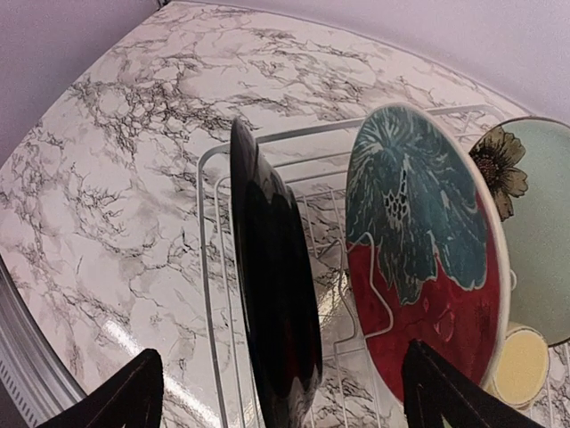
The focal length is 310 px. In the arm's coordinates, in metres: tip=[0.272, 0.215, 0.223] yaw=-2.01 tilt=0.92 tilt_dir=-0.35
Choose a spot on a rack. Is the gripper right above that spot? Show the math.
Rack: at (309, 156)
Going straight down, the gripper lands at: (281, 367)
Gap right in the picture ≈ 0.017 m
Gap up in the picture ≈ 0.238 m
Picture right, in the arm's axes = (cos(yaw), sin(yaw)) = (cos(-2.01), sin(-2.01)) = (-0.425, -0.905)
Picture up, in the arm's axes = (-sin(yaw), cos(yaw)) = (0.905, -0.425)
Move = gap right · picture right + gap up · picture up = 0.017 · (-0.425, -0.905) + 0.238 · (0.905, -0.425) = (0.208, -0.117) m
Target = tip + move = (0.272, 0.215) + (0.208, -0.117) = (0.480, 0.098) m
Distance to move = √(0.208² + (-0.117)²) = 0.239 m
Lined up (within 0.02 m)? 0.239 ≥ 0.02, so no
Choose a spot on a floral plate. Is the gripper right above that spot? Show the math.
Floral plate: at (419, 196)
Going straight down, the gripper lands at: (281, 367)
Gap right in the picture ≈ 0.083 m
Gap up in the picture ≈ 0.093 m
Picture right, in the arm's axes = (cos(yaw), sin(yaw)) = (cos(-2.01), sin(-2.01)) = (-0.425, -0.905)
Picture up, in the arm's axes = (-sin(yaw), cos(yaw)) = (0.905, -0.425)
Move = gap right · picture right + gap up · picture up = 0.083 · (-0.425, -0.905) + 0.093 · (0.905, -0.425) = (0.049, -0.115) m
Target = tip + move = (0.272, 0.215) + (0.049, -0.115) = (0.321, 0.100) m
Distance to move = √(0.049² + (-0.115)²) = 0.125 m
Lined up (within 0.02 m)? 0.125 ≥ 0.02, so no
